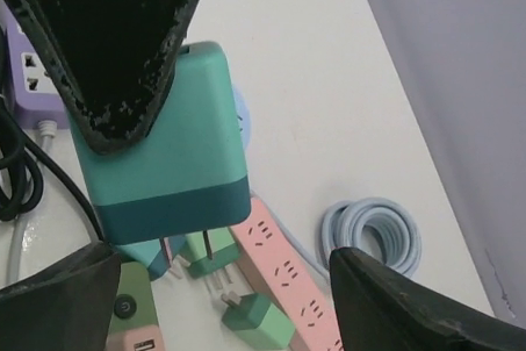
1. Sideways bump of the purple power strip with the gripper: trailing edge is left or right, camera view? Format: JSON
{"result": "right"}
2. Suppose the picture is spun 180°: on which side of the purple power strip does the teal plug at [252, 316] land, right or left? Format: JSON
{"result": "left"}
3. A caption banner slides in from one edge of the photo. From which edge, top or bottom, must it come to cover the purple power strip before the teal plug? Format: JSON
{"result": "top"}
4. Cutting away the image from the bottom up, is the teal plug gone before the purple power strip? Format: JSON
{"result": "yes"}
